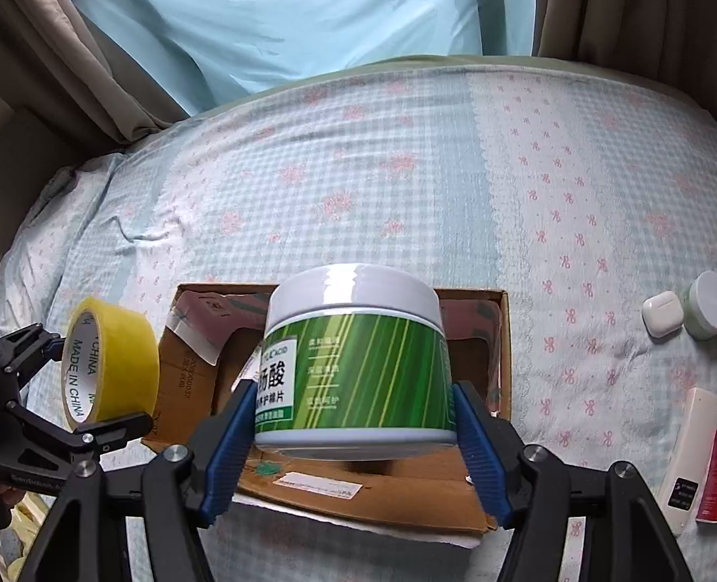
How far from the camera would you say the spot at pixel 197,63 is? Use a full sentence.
The spot at pixel 197,63 sits 22.3 inches from the camera.

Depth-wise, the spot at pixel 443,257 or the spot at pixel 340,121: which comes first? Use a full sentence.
Between the spot at pixel 340,121 and the spot at pixel 443,257, the nearer to the camera turns out to be the spot at pixel 443,257.

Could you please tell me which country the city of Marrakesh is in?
Marrakesh is in Morocco.

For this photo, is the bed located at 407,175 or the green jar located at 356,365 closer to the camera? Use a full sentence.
Out of the bed located at 407,175 and the green jar located at 356,365, closest to the camera is the green jar.

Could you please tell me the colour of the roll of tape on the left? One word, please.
Yellow

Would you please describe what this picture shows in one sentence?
A gripper holds a jar with a white lid above an open cardboard box on a patterned bedspread, while another gripper on the left holds a roll of tape and a few small items lie on the right.

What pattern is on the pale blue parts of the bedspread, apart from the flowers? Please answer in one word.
Checked

